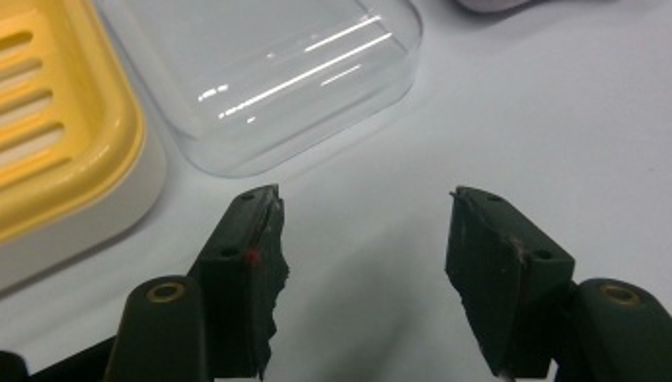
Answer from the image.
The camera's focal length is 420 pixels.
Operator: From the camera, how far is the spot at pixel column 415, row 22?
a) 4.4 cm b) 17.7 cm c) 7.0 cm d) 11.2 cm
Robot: b)
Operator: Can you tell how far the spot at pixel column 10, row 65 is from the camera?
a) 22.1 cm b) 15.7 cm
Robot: b)
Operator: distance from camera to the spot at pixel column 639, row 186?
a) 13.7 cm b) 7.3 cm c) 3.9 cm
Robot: a)
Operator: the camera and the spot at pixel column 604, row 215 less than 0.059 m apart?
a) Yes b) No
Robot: b)
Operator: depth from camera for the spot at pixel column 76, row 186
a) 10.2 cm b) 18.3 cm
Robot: a)
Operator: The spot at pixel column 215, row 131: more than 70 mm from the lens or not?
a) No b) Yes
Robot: b)
